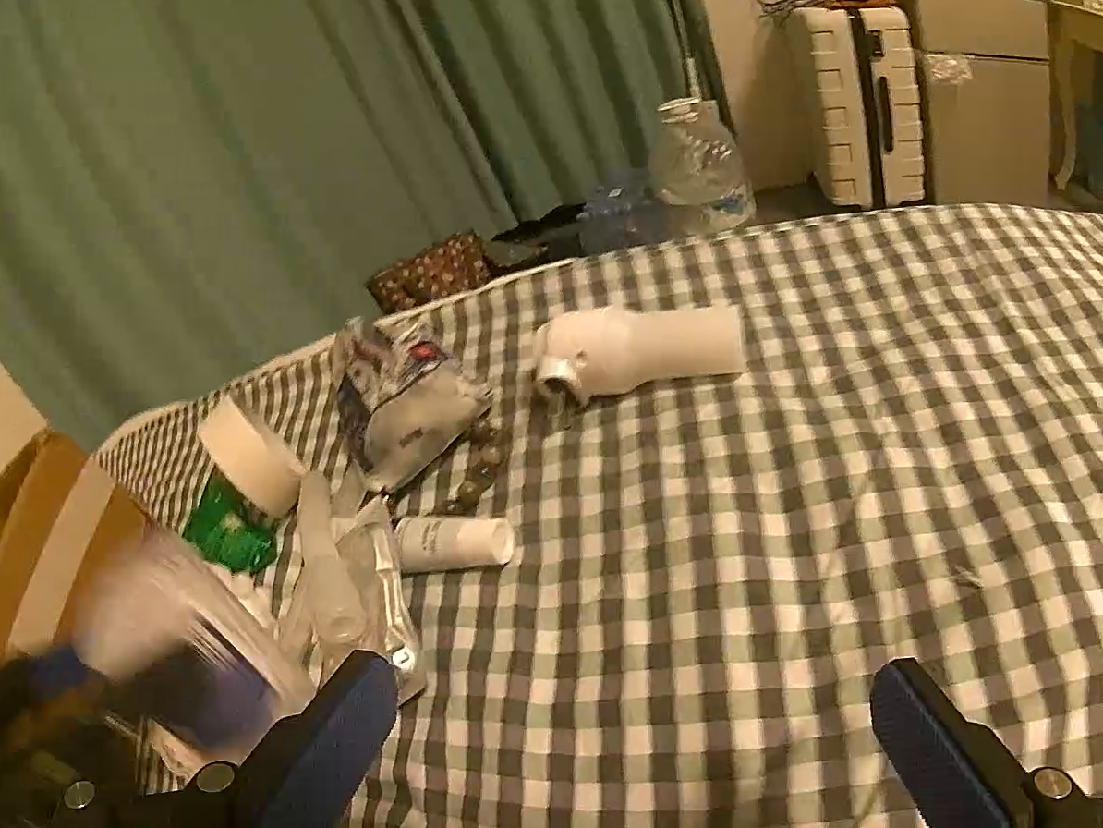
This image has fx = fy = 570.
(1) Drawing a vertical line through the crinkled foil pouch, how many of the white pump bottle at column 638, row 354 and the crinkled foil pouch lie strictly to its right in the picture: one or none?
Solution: one
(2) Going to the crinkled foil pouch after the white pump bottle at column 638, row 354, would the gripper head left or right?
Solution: left
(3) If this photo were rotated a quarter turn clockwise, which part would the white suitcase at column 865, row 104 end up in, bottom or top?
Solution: bottom
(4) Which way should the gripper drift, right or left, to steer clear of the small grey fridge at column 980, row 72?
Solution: left
